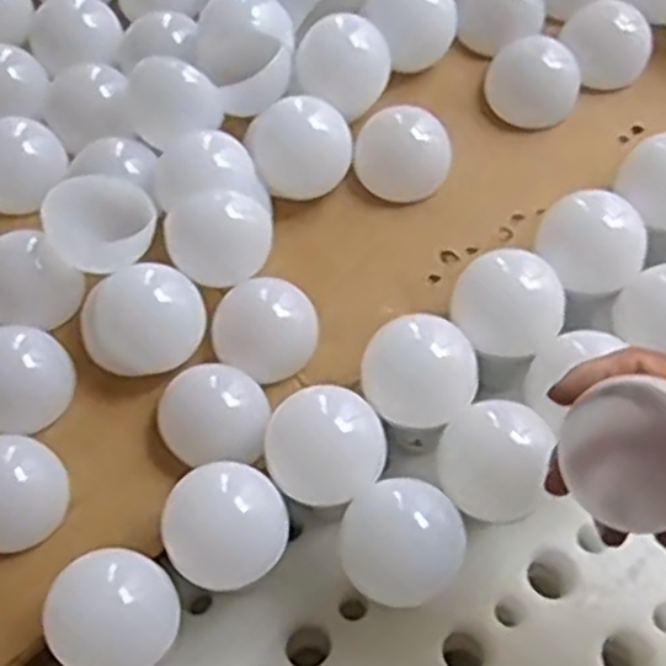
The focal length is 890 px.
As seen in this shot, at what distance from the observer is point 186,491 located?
46.5 centimetres

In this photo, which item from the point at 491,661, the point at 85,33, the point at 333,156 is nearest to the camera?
the point at 491,661

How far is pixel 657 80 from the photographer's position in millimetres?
676

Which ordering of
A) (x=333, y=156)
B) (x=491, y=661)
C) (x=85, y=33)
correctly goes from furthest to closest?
(x=85, y=33) → (x=333, y=156) → (x=491, y=661)

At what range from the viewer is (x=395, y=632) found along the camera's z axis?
0.517 m

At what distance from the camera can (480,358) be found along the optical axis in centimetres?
51.6

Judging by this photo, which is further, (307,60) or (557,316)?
(307,60)

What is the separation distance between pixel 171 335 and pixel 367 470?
14.6 centimetres

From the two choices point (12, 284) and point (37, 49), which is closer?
point (12, 284)

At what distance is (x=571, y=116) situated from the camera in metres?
0.658

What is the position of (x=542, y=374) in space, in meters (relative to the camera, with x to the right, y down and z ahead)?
(0.122, 0.025, 0.519)

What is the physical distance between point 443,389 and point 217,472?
0.440ft

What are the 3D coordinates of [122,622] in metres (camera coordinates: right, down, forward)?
(-0.105, 0.144, 0.432)

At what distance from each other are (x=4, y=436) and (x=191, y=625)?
15.5cm

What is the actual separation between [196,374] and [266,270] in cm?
9.1

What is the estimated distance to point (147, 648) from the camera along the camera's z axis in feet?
1.439

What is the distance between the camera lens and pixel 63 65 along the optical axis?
0.660 meters

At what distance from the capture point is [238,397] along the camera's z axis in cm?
52.4

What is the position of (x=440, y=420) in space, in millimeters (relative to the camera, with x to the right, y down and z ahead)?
(60, 49, 497)

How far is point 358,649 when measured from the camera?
1.680 feet

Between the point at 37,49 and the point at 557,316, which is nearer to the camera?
the point at 557,316

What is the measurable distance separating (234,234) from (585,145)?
274 mm

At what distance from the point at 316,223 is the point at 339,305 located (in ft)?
0.209
